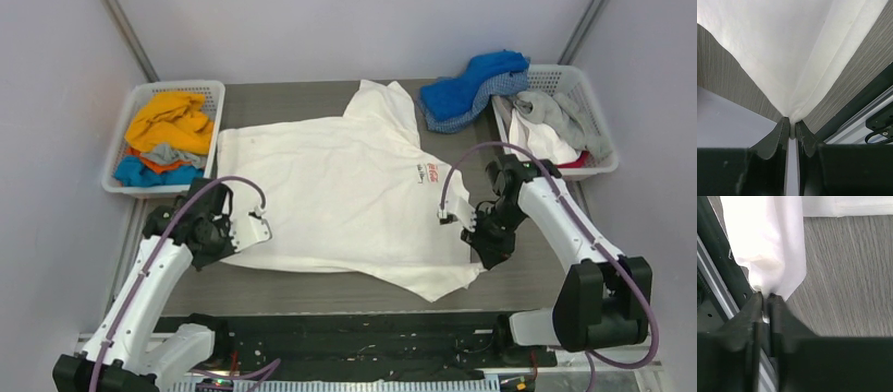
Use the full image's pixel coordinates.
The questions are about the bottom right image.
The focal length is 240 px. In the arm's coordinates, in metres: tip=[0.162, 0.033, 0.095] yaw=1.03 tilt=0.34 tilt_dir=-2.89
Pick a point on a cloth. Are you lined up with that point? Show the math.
Cloth: pixel (768, 221)
Spot straight below the gripper: (767, 299)
Error right in the image ≈ -0.006 m
Error up in the image ≈ 0.042 m
Image right, in the arm's axes = (cos(yaw), sin(yaw)) = (cos(1.03), sin(1.03)) = (0.515, 0.857)
Image up, in the arm's axes = (-sin(yaw), cos(yaw)) = (-0.857, 0.515)
Move = error right × image right + error up × image up = -0.006 × (0.515, 0.857) + 0.042 × (-0.857, 0.515) = (-0.039, 0.016) m
Goal = tip + move = (0.162, 0.033) + (-0.039, 0.016) = (0.123, 0.049) m
Length of the move = √((-0.039)² + 0.016²) = 0.042 m
Lined up (within 0.02 m)? 0.042 ≥ 0.02, so no
